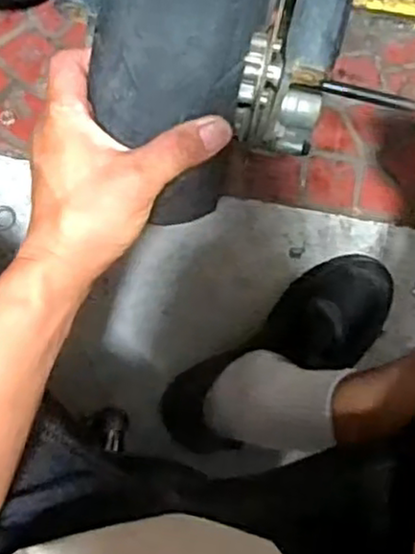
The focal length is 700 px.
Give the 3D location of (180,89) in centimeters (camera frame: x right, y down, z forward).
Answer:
(-1.6, -10.8, 39.9)

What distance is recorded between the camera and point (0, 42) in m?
0.769

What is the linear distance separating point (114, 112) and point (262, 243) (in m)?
0.410

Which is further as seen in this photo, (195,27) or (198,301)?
(198,301)

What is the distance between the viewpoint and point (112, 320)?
0.776m

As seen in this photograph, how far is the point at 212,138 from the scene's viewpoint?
1.337 feet

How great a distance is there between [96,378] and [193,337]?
11.8 cm

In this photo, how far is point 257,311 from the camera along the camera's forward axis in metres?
0.795

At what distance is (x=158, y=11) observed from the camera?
0.388 meters

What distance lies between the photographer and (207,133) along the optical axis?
0.406 m

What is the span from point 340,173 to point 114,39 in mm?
453

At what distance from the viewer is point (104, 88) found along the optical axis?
16.23 inches

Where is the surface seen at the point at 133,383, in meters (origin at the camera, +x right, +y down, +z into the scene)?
(-0.084, 0.120, 0.790)

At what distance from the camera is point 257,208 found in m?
0.798

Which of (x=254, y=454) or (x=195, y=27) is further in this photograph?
(x=254, y=454)

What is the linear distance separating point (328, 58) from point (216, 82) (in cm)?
10.4

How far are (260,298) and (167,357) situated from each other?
0.124 meters

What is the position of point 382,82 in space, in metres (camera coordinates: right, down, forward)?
(0.207, -0.232, 0.838)

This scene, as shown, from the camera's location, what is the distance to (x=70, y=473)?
1.528ft

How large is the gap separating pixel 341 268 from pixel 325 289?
3.0cm
